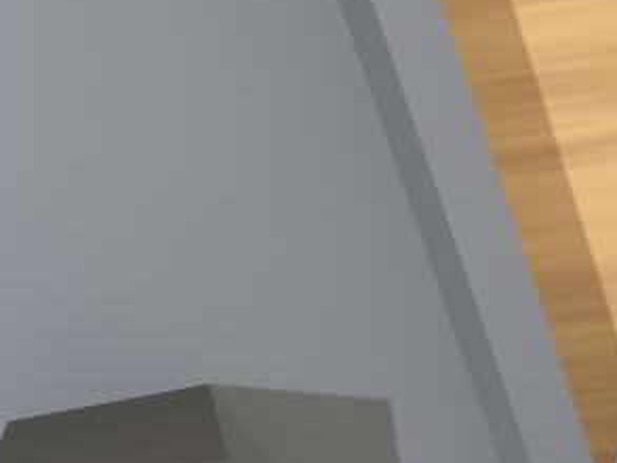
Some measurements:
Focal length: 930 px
<question>Give me the range from the camera to the tray located at (3,238). Report lengths in cm.</question>
<answer>I'd estimate 12.6 centimeters.</answer>
<question>Distance from the tray located at (3,238) to pixel (470,184) (cm)?</question>
<answer>Straight line: 6.4 centimeters.</answer>
<question>Camera distance of pixel (470,184) (cm)?</question>
<answer>12.1 centimeters.</answer>
<question>Calculate the distance from pixel (171,53) to pixel (281,289). Report lengths in cm.</question>
<answer>About 3.7 centimeters.</answer>
